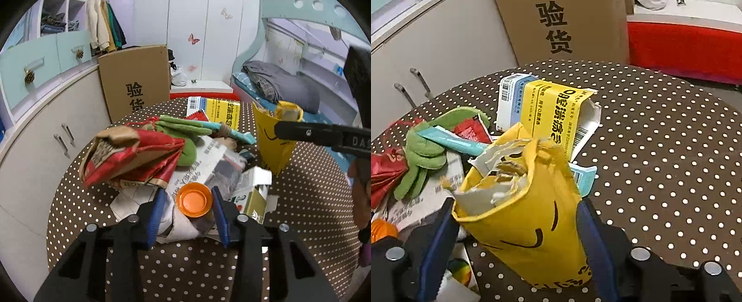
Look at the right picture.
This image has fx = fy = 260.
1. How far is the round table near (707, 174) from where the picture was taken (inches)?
7.3
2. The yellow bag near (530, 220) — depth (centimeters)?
9.8
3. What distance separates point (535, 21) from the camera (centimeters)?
88.3
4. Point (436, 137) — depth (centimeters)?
18.8
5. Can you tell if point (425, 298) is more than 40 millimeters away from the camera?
Yes.
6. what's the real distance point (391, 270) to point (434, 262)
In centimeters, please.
1.7
